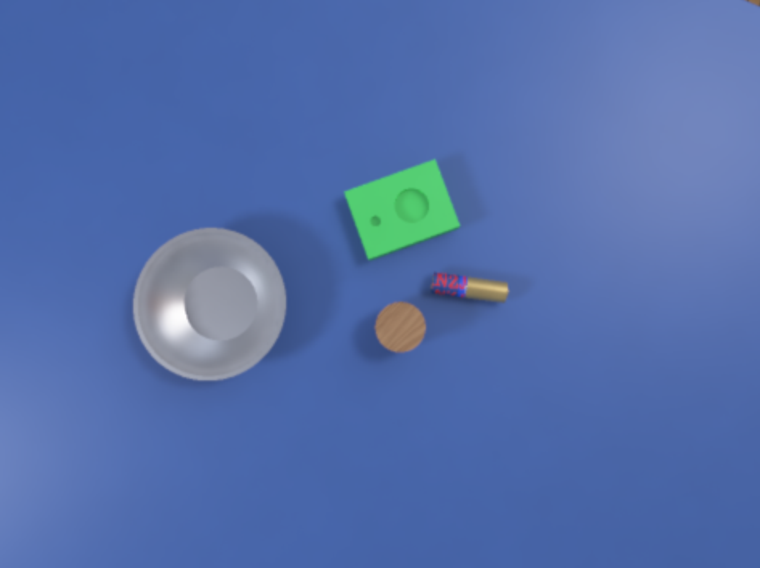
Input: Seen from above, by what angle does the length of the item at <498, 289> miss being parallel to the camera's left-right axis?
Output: approximately 8 degrees
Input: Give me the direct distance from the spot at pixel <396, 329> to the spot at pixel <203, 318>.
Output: approximately 5.3 in
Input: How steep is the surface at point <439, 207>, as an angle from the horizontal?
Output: approximately 0 degrees
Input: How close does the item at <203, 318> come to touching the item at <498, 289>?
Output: approximately 3.8 in
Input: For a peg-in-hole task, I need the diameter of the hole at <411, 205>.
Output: approximately 0.9 in
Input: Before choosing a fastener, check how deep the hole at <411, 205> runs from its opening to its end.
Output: approximately 0.2 in
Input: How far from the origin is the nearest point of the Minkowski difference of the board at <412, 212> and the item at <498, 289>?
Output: approximately 0.9 in
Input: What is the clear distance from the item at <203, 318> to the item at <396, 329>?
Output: approximately 2.3 in
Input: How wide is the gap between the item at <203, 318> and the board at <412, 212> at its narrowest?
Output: approximately 2.2 in
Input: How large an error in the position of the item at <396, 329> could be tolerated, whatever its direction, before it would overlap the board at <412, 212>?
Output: approximately 1.3 in
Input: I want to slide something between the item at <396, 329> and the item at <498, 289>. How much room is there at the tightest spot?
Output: approximately 0.6 in
